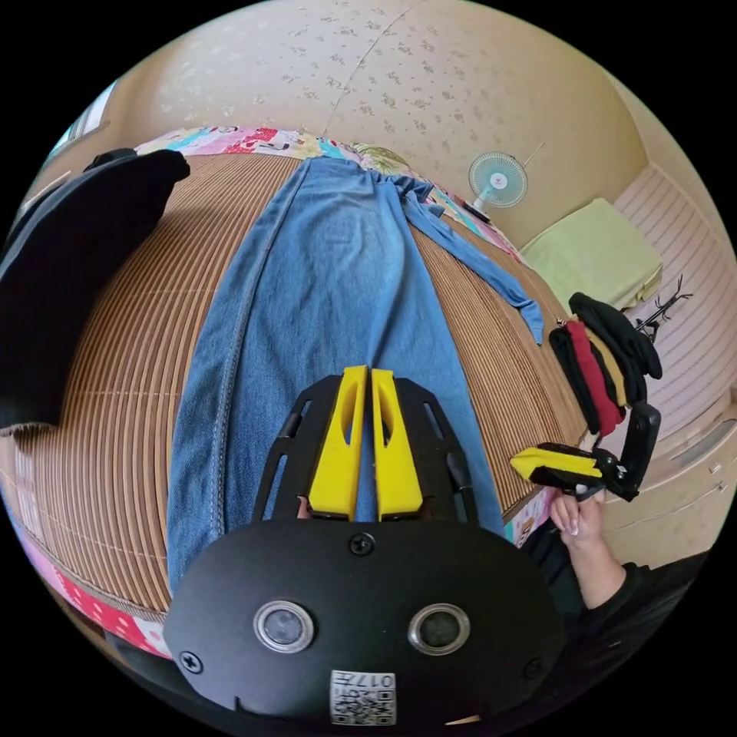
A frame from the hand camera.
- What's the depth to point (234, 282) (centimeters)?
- The camera is 15.9 centimeters from point (234, 282).
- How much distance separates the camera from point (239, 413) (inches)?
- About 4.8 inches.
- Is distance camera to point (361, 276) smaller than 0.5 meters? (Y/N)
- Y
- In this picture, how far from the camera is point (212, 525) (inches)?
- Maybe 3.3 inches.
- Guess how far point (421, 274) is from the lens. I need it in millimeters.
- Approximately 315 millimeters.
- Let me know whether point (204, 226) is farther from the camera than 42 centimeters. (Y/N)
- N
